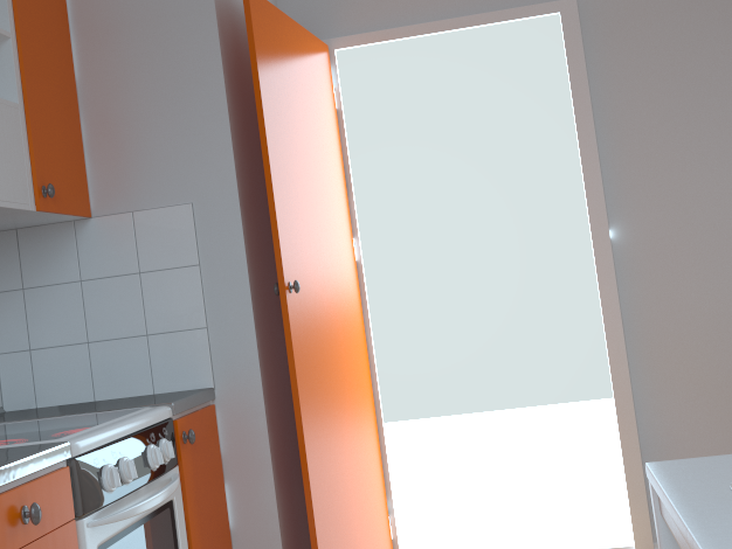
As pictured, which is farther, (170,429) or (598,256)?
(598,256)

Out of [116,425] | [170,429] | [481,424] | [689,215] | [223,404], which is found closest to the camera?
[116,425]

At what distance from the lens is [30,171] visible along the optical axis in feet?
9.10

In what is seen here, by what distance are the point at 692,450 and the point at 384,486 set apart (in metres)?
1.12

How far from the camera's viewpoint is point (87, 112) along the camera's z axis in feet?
10.2

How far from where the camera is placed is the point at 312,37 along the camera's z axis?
368 cm

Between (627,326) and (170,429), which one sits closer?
(170,429)

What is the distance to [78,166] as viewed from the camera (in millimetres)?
3057

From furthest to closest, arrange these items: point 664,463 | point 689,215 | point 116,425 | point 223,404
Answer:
point 689,215 → point 223,404 → point 116,425 → point 664,463

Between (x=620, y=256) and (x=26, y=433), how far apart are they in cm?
225

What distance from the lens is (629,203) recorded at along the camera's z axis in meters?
3.77

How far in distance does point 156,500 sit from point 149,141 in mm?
1180

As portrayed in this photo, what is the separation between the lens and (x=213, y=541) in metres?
2.88

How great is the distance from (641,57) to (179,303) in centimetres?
192

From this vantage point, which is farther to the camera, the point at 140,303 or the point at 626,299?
the point at 626,299

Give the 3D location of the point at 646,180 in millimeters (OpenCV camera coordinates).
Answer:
(1018, -343, 3764)

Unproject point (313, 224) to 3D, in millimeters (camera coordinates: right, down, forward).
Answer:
(-170, -163, 3387)

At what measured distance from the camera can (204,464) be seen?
9.46 feet

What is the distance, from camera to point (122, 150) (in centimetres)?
310

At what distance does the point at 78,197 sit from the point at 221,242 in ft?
1.43

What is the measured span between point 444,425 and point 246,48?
13018 mm

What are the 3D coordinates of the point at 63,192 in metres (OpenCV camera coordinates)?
(-0.86, -0.23, 2.93)

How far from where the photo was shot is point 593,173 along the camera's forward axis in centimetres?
376
